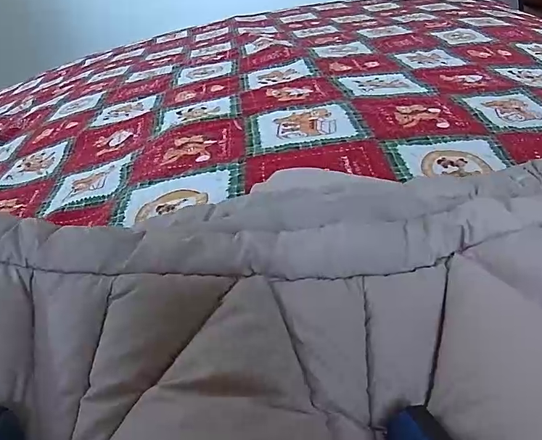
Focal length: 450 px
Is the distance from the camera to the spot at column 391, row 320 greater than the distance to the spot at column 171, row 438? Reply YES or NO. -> YES
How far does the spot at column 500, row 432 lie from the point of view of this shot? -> 3.3 inches
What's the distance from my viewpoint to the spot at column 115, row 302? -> 4.4 inches
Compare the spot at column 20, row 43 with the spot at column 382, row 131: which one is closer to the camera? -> the spot at column 382, row 131
